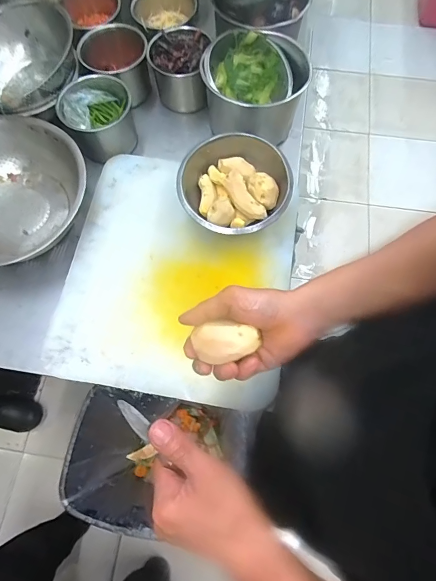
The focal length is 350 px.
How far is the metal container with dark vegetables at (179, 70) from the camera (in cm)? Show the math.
Edge pixels: (184, 26), (185, 114)
True span ~ 16.4 cm
Apparent span = sqrt((185 - 184)**2 + (114 - 26)**2) = 88 px
Distance = focal length * true span / apparent span = 350 * 16.4 / 88 = 65.2 cm
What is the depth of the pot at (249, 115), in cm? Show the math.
Edge pixels: (275, 32), (276, 146)
True span ~ 20.0 cm
Apparent span = sqrt((276 - 275)**2 + (146 - 32)**2) = 114 px
Distance = focal length * true span / apparent span = 350 * 20.0 / 114 = 61.4 cm
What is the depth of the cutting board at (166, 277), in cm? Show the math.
Edge pixels: (47, 329), (279, 371)
True span ~ 37.1 cm
Apparent span = sqrt((279 - 47)**2 + (371 - 329)**2) = 236 px
Distance = focal length * true span / apparent span = 350 * 37.1 / 236 = 55.0 cm
